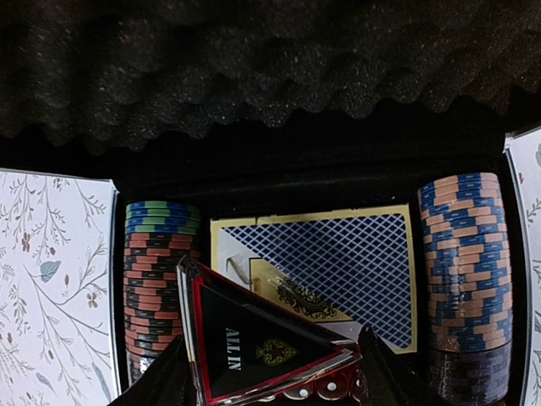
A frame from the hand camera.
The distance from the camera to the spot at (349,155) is 110 millimeters.
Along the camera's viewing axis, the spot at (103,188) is 184 millimeters out.
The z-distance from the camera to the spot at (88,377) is 154 millimeters.
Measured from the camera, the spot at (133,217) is 121 millimeters away.
